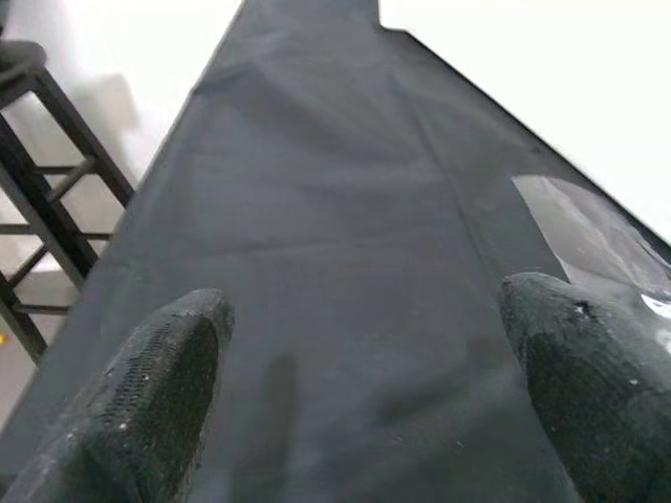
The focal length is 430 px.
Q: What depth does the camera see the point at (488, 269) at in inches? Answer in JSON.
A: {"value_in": 7.4}
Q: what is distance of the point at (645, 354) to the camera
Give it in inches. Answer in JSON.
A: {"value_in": 2.6}
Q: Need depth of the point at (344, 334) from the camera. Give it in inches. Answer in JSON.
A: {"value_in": 6.8}
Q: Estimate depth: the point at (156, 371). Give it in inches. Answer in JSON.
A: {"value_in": 2.7}
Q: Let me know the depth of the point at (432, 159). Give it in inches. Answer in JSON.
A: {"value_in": 9.6}
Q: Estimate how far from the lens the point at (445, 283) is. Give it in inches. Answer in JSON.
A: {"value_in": 7.3}
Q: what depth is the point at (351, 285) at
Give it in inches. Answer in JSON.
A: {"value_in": 7.5}
